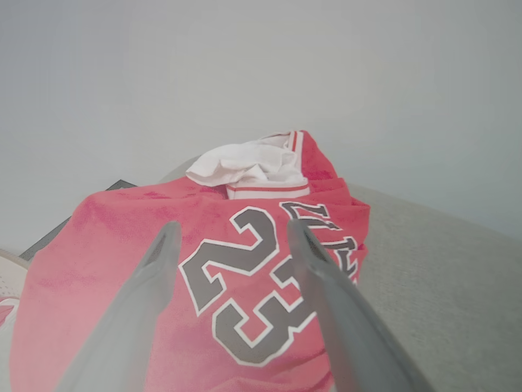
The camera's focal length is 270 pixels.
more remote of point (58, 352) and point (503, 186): Point (503, 186).
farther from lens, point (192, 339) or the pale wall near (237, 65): The pale wall near (237, 65).
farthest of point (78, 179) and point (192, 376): Point (78, 179).
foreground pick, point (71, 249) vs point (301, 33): Point (71, 249).
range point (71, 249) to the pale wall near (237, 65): 38.0 cm.
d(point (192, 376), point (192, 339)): 2.1 cm.
